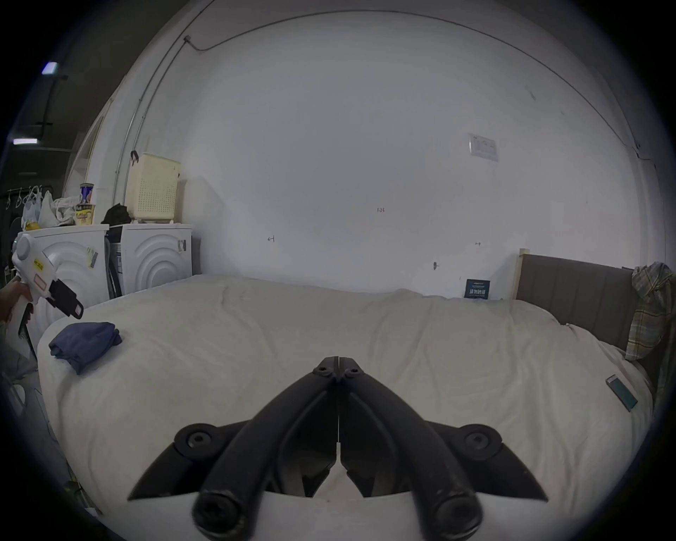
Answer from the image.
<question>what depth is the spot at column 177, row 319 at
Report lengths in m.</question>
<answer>~0.485 meters</answer>
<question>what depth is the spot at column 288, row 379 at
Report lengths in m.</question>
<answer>~0.342 meters</answer>
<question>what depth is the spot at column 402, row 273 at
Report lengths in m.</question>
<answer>~1.089 meters</answer>
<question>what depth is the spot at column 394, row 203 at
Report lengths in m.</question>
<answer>~1.045 meters</answer>
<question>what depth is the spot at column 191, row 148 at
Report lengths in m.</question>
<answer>~1.197 meters</answer>
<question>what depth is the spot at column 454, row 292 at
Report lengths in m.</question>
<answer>~1.055 meters</answer>
